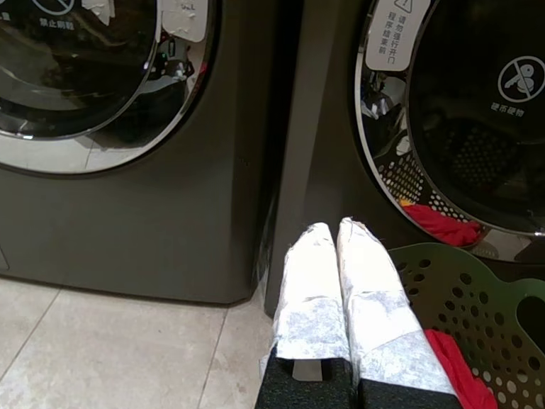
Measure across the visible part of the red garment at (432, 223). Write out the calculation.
Actual span ≈ 11.0 cm
Endpoints: (408, 215), (477, 239)
Apparent span = √((477 − 408)² + (239 − 215)²) = 73 px
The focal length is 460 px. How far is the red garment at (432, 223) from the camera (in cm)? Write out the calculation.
Distance = focal length × actual span ÷ apparent span = 460 × 11.0 ÷ 73 = 69.3 cm
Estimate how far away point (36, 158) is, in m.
0.68
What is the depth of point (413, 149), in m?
0.59
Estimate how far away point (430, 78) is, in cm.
53.5
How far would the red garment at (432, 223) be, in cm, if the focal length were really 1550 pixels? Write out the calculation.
Distance = focal length × actual span ÷ apparent span = 1550 × 11.0 ÷ 73 = 233.6 cm
